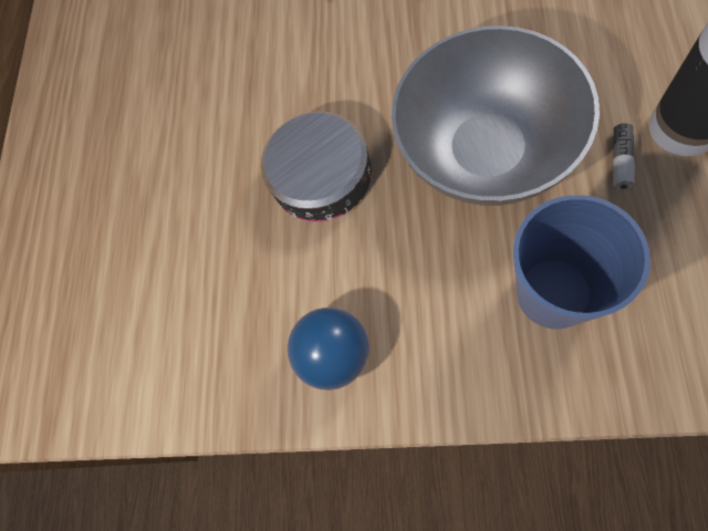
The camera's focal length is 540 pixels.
Distance (the cup at column 578, row 261, the battery at column 623, row 156):
0.09 m
Distance (the surface at column 604, row 513, the ball at column 328, row 349):
0.92 m
Distance (the bowl at column 495, row 114, the surface at column 116, row 83):
0.35 m
Distance (the surface at column 288, row 207, the surface at column 684, row 76):
0.29 m
Distance (the surface at column 499, row 178, the surface at column 538, row 120):
0.06 m
